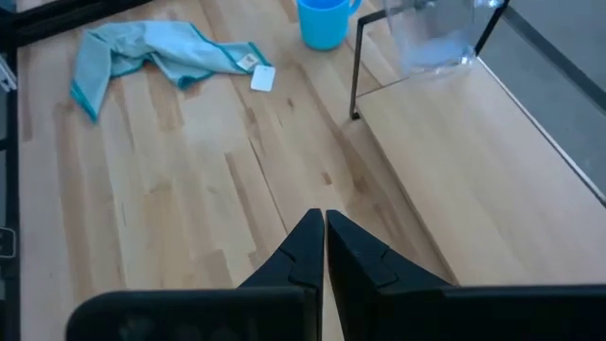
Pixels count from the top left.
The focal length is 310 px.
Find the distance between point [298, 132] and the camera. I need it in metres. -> Looks like 0.478 metres.
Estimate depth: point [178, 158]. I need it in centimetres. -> I'd say 47.6 centimetres.
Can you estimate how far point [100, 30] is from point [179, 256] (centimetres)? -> It's about 44.9 centimetres.
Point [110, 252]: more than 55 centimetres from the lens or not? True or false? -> false
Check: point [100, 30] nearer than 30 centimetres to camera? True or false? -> false
